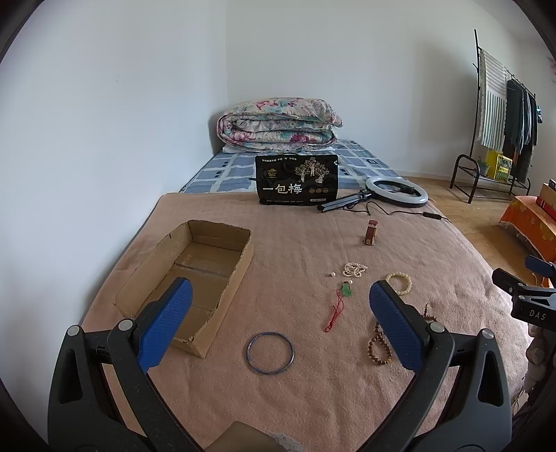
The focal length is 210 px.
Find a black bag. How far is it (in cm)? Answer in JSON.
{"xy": [294, 179], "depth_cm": 60.1}
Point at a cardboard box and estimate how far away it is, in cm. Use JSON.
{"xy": [209, 253], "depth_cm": 44.4}
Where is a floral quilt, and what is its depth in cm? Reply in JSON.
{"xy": [292, 124], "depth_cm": 116.4}
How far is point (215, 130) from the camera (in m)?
1.256
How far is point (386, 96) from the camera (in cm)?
143.7
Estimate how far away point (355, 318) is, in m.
0.307
